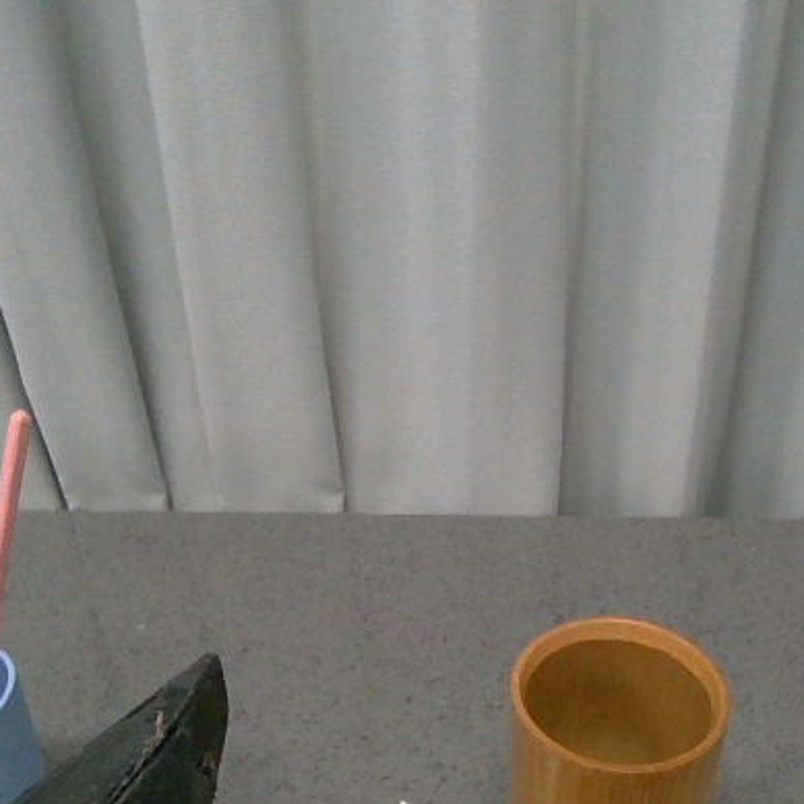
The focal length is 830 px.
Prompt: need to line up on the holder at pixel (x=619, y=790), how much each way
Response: right: 4.1 cm, down: 16.7 cm

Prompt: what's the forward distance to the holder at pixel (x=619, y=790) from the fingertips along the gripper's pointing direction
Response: 12.3 cm

